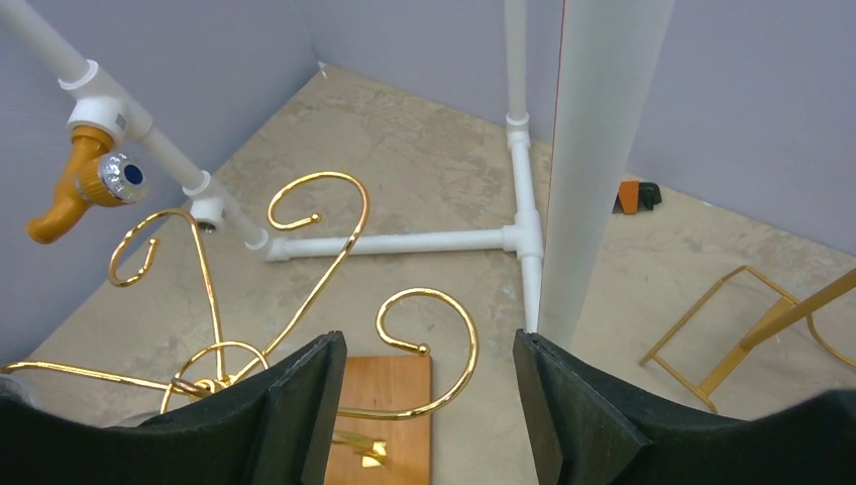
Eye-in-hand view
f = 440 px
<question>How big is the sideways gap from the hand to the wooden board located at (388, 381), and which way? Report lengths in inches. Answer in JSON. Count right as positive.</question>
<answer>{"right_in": -2.1}</answer>
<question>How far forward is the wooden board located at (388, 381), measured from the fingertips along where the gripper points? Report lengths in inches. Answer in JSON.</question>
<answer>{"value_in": 6.0}</answer>
